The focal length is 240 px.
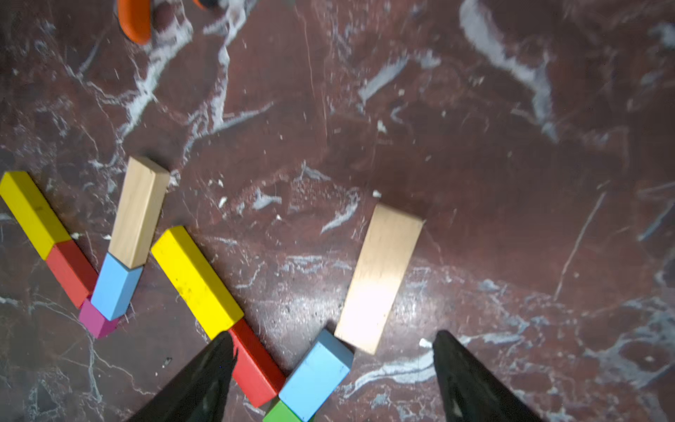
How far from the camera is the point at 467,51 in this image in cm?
13.5

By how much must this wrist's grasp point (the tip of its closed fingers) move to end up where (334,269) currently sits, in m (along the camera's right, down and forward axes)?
(0.001, -0.008, 0.078)

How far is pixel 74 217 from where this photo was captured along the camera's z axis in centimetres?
24.7

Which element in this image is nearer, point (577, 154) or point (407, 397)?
point (577, 154)

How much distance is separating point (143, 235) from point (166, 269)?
3.8 cm

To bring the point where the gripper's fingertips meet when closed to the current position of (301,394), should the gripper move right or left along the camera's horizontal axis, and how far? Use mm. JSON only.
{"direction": "left", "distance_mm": 23}

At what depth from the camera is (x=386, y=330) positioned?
0.169m

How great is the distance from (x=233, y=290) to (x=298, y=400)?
0.307 feet

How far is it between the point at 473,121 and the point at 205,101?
19.0cm

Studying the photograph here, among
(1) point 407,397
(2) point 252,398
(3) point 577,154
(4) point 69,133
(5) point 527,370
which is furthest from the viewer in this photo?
(4) point 69,133

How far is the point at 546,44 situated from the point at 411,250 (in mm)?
125

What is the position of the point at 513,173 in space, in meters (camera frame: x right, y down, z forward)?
(0.104, -0.018, 0.136)

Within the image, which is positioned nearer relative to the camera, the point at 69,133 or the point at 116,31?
the point at 116,31

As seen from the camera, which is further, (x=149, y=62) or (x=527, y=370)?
(x=149, y=62)

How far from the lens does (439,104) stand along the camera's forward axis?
0.467 ft

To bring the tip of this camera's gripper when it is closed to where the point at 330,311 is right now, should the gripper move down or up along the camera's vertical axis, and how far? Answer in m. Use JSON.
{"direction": "down", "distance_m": 0.023}

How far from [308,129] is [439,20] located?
9.8 centimetres

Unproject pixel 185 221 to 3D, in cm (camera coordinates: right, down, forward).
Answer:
(-12.8, 1.2, 20.7)

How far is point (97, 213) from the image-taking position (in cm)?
23.6

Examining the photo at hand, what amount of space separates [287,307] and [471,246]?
0.140 m

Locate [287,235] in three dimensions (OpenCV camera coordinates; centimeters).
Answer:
(-3.4, 2.0, 18.1)

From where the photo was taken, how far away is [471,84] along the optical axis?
0.136m

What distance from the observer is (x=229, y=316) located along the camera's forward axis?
0.188 metres

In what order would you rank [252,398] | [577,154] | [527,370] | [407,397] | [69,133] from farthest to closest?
[69,133], [252,398], [407,397], [527,370], [577,154]

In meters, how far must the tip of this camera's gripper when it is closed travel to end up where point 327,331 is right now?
0.092

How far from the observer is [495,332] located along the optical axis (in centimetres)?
14.9

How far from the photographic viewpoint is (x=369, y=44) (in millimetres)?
149
